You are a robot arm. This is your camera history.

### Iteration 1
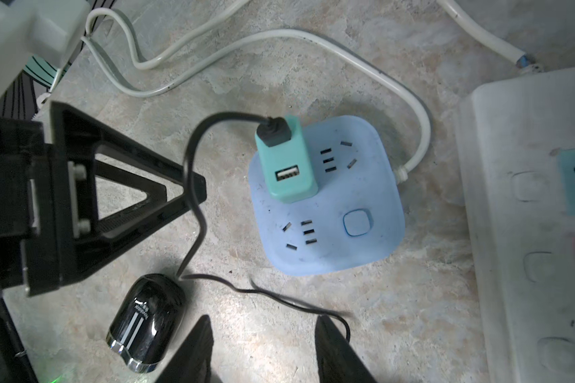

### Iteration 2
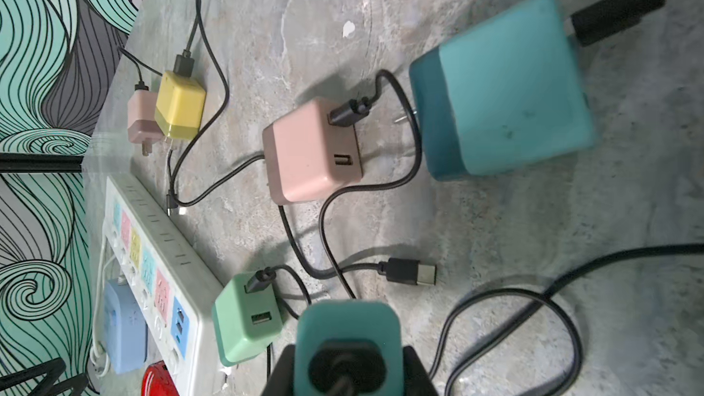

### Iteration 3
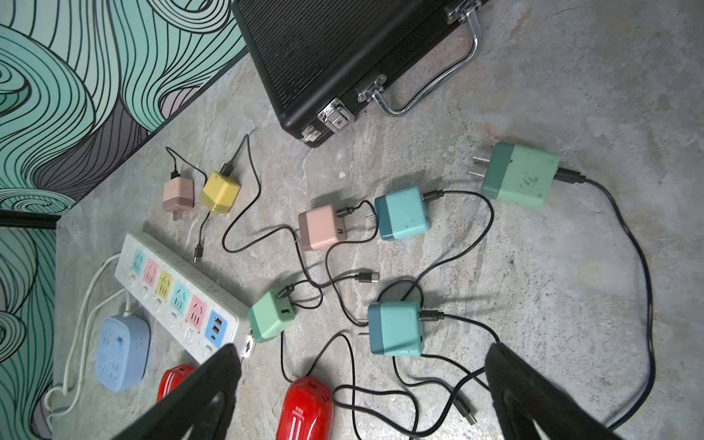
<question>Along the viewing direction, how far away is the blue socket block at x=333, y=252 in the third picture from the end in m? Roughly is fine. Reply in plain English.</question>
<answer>0.15 m or so.</answer>
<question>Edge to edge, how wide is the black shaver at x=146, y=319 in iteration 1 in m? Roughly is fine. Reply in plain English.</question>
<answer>My estimate is 0.05 m.</answer>
